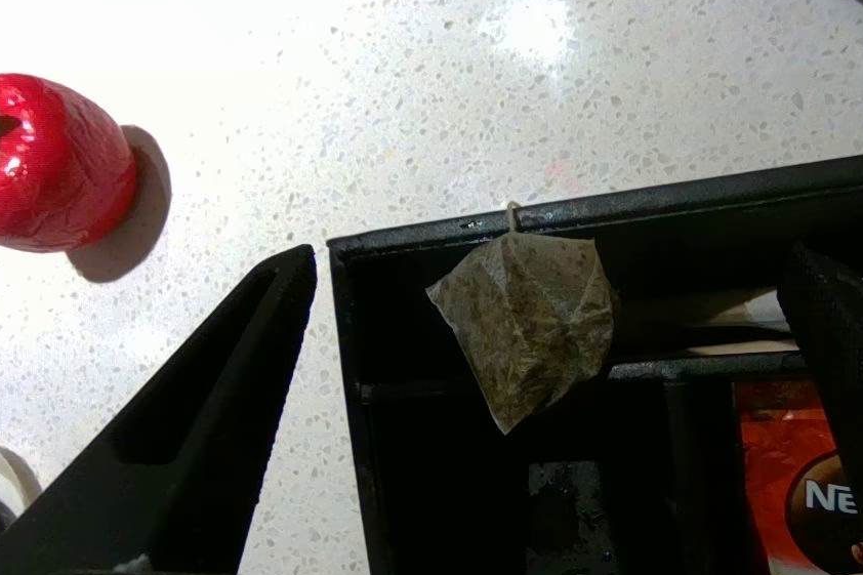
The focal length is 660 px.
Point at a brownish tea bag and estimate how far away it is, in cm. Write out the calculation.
Position in the image: (521, 333)
Edges: (495, 239), (573, 386)
Size in the image = √((573 - 495)² + (386 - 239)²) = 166 px
Actual size ≈ 3.6 cm
Distance = focal length × actual size / size in the image = 660 × 3.6 / 166 = 14.3 cm
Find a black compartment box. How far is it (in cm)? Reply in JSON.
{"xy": [764, 183], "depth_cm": 13.1}
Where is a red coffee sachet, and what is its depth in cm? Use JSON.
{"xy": [794, 497], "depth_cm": 16.0}
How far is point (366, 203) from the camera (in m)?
0.271
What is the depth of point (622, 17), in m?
0.246
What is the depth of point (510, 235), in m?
0.146
